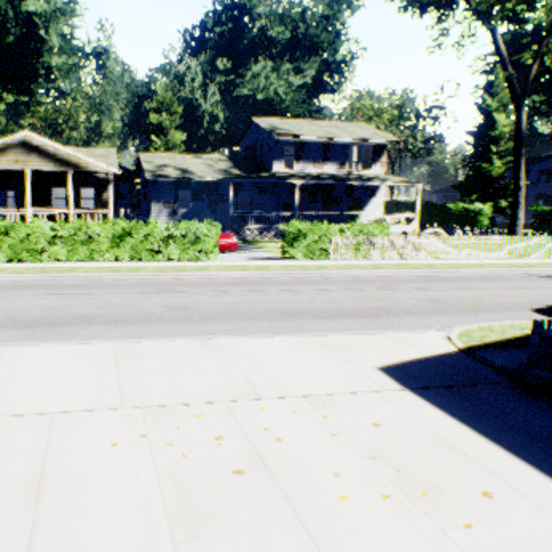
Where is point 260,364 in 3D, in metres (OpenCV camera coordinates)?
(-0.34, 1.61, 9.44)

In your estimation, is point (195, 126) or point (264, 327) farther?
point (195, 126)

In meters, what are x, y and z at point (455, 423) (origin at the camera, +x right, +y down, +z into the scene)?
(2.43, 2.05, 7.66)

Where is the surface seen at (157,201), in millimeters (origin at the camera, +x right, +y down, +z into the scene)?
(-9549, -5893, 39291)

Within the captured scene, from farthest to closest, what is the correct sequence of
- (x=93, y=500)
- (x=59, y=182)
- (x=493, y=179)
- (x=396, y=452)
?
(x=493, y=179) → (x=59, y=182) → (x=396, y=452) → (x=93, y=500)

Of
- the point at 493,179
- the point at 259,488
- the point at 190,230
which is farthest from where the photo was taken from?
the point at 493,179

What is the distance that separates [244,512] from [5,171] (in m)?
33.5

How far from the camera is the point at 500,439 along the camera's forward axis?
7260mm

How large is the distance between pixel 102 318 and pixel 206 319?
2587 mm

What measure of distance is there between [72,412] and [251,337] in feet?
16.2

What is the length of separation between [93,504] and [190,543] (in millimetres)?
1123

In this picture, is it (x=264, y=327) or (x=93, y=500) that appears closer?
(x=93, y=500)

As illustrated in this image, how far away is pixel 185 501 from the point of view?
17.0 feet

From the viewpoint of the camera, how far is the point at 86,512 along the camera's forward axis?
482cm

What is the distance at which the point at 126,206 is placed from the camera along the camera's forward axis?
192 feet

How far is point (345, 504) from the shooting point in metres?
5.41

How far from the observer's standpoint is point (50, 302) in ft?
45.0

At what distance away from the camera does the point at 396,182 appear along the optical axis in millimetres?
40589

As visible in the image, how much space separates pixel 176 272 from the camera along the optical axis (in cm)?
1978

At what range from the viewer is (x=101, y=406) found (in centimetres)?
724

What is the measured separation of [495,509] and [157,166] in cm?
3810

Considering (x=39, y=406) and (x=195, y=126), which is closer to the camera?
(x=39, y=406)

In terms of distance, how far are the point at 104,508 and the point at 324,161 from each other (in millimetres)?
40970
